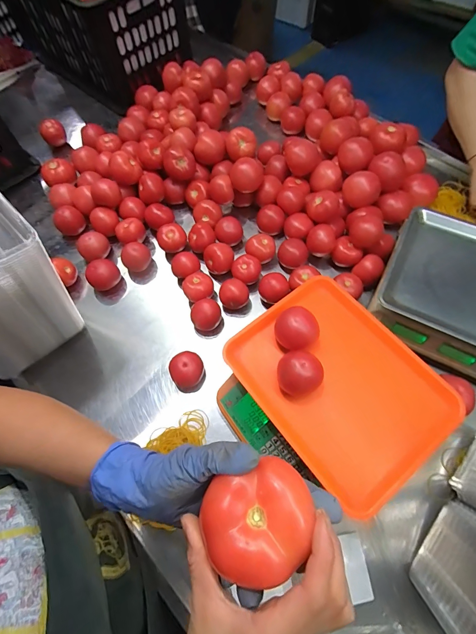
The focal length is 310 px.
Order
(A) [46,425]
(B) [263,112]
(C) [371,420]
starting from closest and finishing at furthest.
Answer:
(A) [46,425], (C) [371,420], (B) [263,112]

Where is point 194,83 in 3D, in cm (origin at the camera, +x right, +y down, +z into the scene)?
(-11.0, -59.1, 77.2)

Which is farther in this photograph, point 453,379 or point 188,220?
point 188,220

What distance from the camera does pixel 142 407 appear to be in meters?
0.581

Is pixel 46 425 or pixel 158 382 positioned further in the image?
pixel 158 382

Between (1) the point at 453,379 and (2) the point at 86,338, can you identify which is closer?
(1) the point at 453,379

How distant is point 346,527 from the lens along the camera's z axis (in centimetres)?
47.0

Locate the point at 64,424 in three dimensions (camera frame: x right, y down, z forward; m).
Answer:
(-0.181, 0.111, 0.318)

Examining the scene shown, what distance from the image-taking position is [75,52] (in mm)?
875

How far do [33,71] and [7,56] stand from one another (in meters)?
0.081

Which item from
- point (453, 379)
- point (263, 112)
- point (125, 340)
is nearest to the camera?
point (453, 379)

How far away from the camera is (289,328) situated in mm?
448

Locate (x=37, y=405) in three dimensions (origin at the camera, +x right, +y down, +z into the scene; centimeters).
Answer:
(-21.0, 9.3, 32.0)

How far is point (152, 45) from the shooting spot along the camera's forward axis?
0.857 metres

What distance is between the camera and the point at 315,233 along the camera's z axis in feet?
2.061

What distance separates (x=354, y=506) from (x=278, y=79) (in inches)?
40.70

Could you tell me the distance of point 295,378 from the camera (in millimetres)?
419

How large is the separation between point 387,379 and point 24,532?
0.462 metres

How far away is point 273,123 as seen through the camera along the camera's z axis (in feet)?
2.905

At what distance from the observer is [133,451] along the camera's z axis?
0.280 m

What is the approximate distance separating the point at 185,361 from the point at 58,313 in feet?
0.736

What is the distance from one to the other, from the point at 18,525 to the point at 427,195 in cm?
84.1

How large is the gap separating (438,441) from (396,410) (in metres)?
0.061
